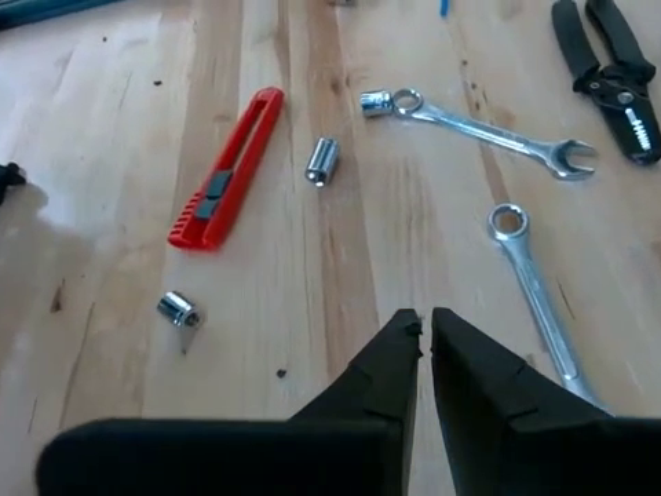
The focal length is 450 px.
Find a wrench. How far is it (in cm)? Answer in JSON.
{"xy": [404, 104], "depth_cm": 31.2}
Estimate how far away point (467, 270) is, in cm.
24.4
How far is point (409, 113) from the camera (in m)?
0.308
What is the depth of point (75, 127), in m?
0.370
